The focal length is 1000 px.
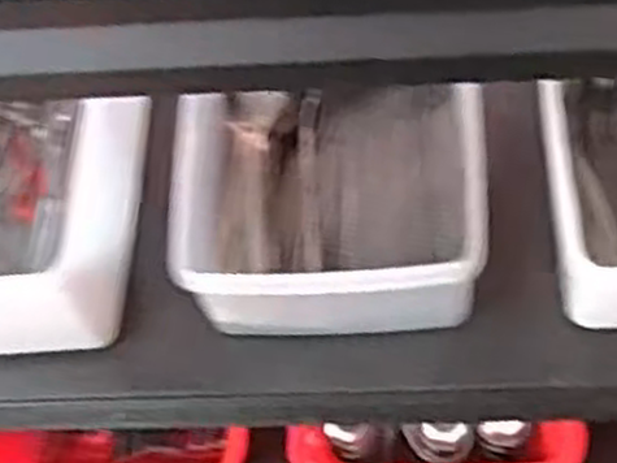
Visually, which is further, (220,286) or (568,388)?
(568,388)

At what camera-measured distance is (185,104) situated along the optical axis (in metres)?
0.602

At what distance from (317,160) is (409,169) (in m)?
0.061

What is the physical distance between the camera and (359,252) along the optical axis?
62.4cm

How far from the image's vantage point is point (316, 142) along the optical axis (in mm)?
661

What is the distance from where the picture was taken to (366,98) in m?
0.668

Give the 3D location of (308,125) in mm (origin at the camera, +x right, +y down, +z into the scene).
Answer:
(1, -70, 666)

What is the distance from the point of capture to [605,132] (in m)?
0.634

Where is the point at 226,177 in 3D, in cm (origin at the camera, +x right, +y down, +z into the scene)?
(-5.2, -3.5, 65.1)

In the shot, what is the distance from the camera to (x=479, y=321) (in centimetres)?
61.2

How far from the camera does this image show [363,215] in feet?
2.090

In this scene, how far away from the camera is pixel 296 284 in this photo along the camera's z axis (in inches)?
21.74

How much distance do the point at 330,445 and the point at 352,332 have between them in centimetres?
24.8

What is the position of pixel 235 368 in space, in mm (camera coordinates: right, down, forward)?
(-45, 86, 633)

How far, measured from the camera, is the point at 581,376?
0.600 meters

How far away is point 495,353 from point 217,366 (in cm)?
17.4

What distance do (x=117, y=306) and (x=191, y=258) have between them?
88mm

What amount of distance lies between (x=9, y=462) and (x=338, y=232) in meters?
0.458

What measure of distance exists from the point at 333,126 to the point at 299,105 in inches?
1.04

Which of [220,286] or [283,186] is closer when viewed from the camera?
[220,286]
